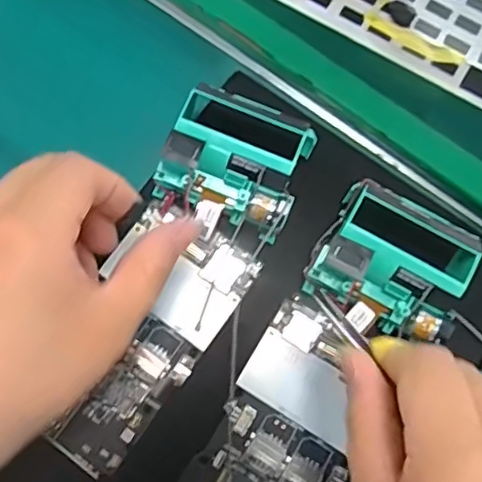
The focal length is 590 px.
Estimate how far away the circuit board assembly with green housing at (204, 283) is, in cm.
29.3
